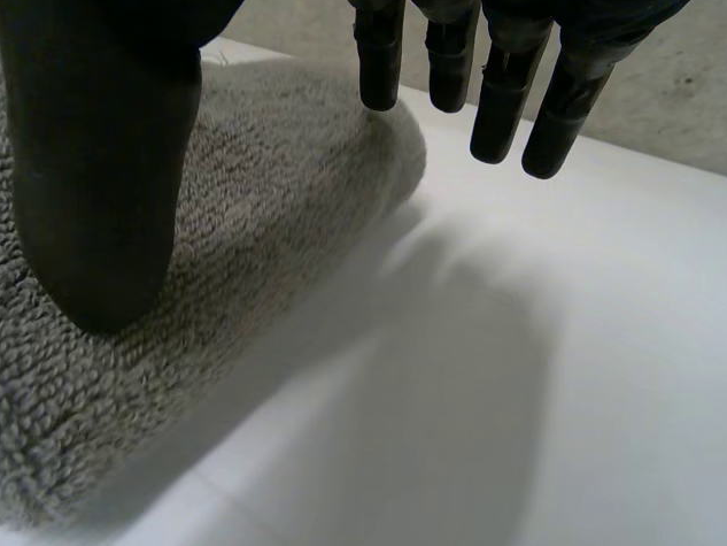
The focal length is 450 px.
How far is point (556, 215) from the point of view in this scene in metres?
0.37

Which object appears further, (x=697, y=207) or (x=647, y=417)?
(x=697, y=207)

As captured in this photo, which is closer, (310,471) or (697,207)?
(310,471)

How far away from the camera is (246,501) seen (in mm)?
190

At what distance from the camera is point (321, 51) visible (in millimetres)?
662

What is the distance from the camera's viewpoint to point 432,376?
0.800ft

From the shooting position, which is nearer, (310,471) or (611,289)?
(310,471)

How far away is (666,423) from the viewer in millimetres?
230

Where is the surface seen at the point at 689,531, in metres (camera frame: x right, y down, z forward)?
(0.137, 0.109, 0.191)

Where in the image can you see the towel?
(262, 192)

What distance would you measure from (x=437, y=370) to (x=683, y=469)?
0.402 feet

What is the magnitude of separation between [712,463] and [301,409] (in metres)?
0.20

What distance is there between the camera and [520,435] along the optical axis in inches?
8.71

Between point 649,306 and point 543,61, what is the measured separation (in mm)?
344

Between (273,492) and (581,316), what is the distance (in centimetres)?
20.8

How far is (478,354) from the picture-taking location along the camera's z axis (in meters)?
0.26

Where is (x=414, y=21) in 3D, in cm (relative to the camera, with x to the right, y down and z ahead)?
(6.5, -32.1, 57.3)

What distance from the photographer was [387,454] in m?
0.21
